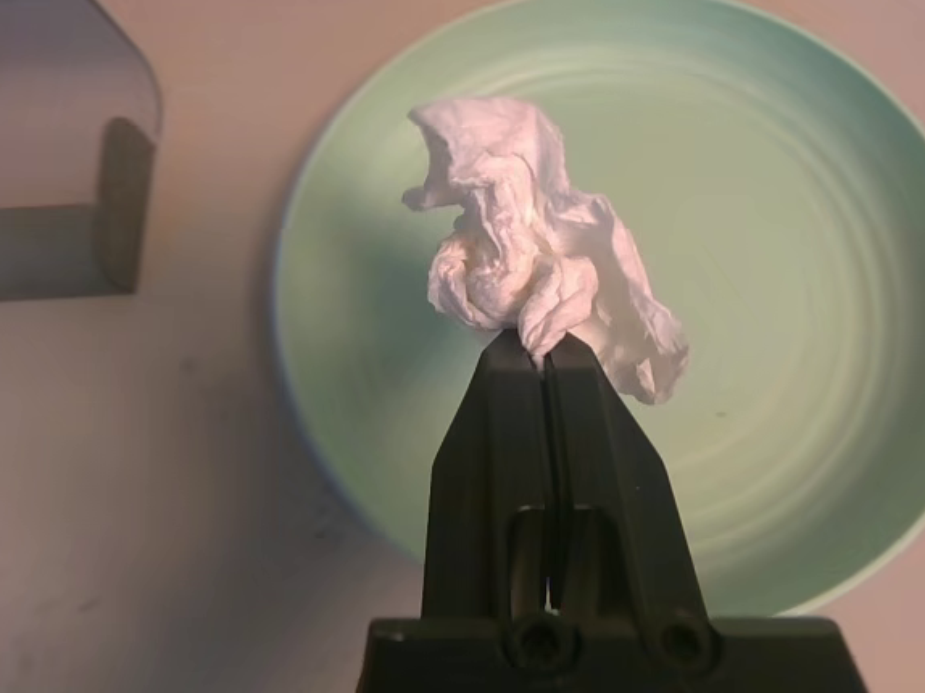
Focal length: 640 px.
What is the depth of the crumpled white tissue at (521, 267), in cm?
12.3
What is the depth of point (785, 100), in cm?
21.3
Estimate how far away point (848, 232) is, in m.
0.205
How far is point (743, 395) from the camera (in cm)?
19.0
